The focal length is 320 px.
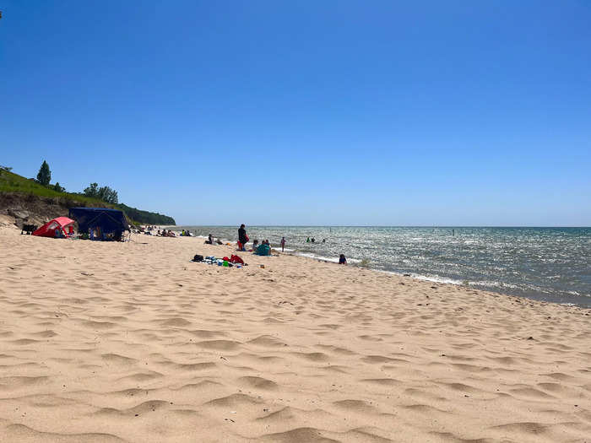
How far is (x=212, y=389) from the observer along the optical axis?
2.63 metres

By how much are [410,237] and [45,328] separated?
76934 mm

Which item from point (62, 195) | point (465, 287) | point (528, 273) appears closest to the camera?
point (465, 287)

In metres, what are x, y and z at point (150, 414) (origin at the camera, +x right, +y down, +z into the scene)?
(-0.99, 1.32, 2.21)

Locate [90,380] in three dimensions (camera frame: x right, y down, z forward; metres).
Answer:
(-1.66, 1.29, 2.61)

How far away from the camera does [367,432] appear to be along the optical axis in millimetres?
2227

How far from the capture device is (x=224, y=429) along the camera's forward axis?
211 cm

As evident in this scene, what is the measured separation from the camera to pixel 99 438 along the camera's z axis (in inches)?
75.1

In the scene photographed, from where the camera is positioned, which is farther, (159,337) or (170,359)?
(159,337)

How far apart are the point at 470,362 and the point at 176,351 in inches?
138

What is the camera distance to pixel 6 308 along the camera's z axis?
4246 millimetres

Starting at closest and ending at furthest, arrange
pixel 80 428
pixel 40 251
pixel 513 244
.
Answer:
pixel 80 428, pixel 40 251, pixel 513 244

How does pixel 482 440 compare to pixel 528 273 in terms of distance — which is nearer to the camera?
pixel 482 440

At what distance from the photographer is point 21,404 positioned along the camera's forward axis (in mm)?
2178

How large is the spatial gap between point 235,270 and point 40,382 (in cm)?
872

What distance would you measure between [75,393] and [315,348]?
2.41m

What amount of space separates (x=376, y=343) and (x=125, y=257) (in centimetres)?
1009

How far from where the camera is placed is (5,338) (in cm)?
329

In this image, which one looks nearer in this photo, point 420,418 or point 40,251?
point 420,418

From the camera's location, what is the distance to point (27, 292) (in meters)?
5.16

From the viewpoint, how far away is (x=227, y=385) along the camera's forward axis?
273 cm

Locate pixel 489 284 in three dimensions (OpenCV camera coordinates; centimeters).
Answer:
(917, 300, 1527)

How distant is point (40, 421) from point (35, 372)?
82 centimetres
